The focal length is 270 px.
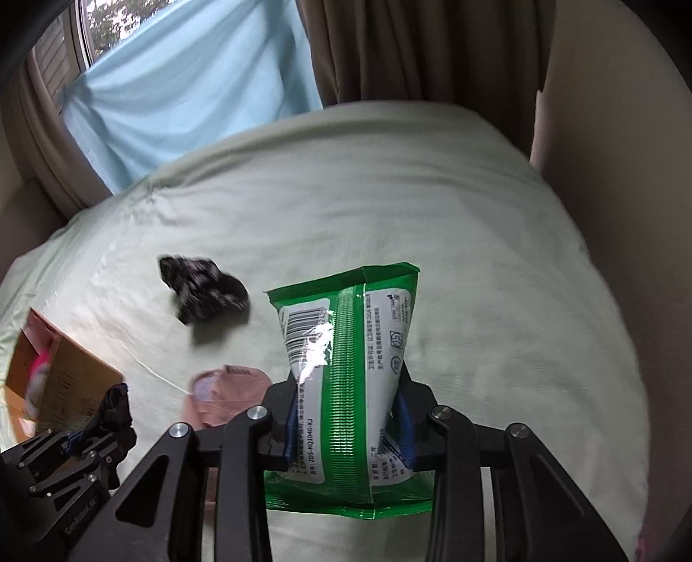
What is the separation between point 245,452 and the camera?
58mm

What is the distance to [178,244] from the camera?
12.58 inches

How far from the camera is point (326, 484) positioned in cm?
7.4

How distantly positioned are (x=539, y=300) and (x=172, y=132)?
1.107 m

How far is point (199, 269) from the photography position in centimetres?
22.4

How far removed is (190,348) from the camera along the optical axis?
214 mm

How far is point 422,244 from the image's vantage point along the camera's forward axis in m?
0.231

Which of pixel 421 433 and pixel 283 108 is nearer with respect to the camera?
pixel 421 433

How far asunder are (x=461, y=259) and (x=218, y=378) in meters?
0.212

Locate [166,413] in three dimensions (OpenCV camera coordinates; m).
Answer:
(-0.158, 0.105, 0.177)

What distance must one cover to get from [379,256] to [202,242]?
0.232 m

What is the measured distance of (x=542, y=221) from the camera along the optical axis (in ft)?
0.735

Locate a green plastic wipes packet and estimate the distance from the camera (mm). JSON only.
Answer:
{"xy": [346, 346], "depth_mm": 94}

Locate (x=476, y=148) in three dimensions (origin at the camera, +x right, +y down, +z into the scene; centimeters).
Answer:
(19.4, -21.6, 31.6)

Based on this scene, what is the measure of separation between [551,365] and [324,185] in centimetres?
31.3

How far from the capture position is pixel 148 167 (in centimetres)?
77.4

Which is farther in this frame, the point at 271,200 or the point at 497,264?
the point at 271,200

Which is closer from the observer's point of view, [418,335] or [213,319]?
[418,335]
